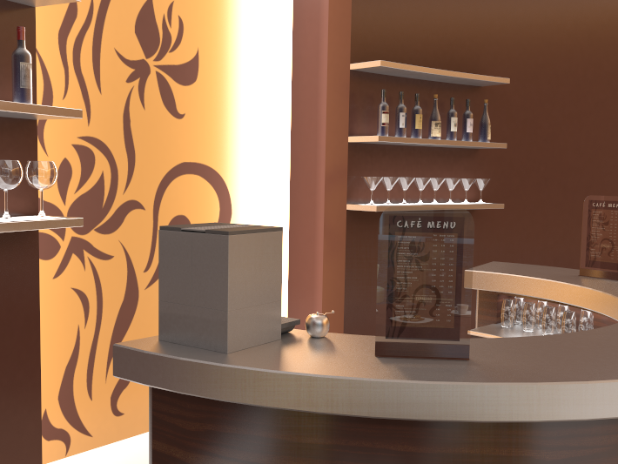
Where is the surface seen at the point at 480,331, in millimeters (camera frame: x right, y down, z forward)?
(865, 503, 3917)

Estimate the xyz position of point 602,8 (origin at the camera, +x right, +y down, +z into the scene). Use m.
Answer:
(2.29, -1.75, 6.13)

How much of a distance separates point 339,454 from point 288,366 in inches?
10.3

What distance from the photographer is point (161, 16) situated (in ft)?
15.0

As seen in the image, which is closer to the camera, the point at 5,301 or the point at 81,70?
the point at 5,301

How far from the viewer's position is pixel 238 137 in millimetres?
5155

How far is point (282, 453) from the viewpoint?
202 cm

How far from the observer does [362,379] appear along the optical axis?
1.90 m

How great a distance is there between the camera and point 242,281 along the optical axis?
216 cm

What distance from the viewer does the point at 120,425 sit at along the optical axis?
14.9ft

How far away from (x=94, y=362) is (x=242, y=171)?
5.35 feet

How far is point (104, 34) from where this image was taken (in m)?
4.27

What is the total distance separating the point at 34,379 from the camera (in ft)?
10.4

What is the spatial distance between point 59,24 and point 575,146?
13.2 feet

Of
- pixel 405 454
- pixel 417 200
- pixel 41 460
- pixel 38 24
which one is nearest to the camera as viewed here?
pixel 405 454

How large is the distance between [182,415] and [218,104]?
10.4ft

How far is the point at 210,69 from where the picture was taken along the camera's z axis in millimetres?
4919

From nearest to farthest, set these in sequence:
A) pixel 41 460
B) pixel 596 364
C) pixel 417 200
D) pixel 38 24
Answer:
pixel 596 364 → pixel 41 460 → pixel 38 24 → pixel 417 200

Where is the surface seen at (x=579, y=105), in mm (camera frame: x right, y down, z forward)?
(2110, -985, 6110)

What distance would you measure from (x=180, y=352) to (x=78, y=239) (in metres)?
2.30

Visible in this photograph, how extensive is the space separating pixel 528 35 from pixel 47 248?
382cm

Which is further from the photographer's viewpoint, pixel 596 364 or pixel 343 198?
pixel 343 198

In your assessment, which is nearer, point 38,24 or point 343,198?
point 38,24
